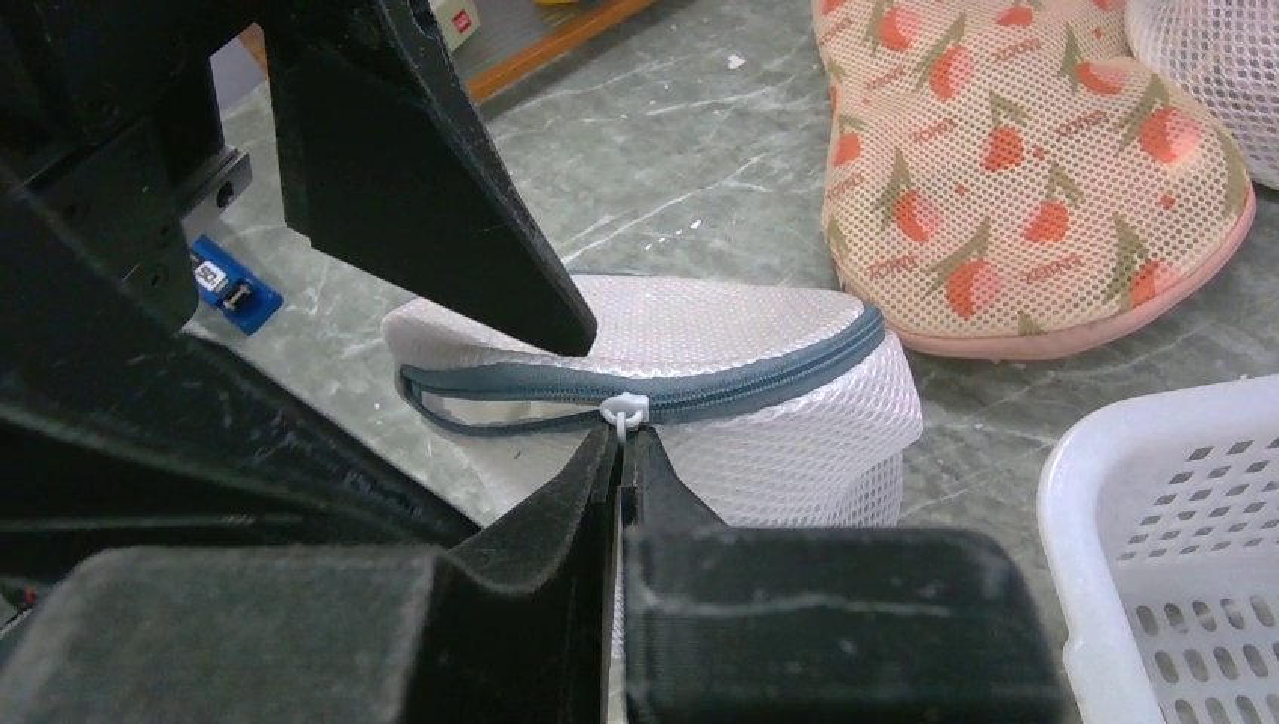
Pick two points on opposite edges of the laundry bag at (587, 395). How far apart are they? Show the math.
Actual size ≈ 14.0 cm
Edges: (397, 386), (918, 412)
Size in pixels = √((918 - 397)² + (412 - 386)²) = 522 px
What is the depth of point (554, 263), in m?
0.145
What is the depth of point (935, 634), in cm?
3.0
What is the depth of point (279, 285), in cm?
43.4
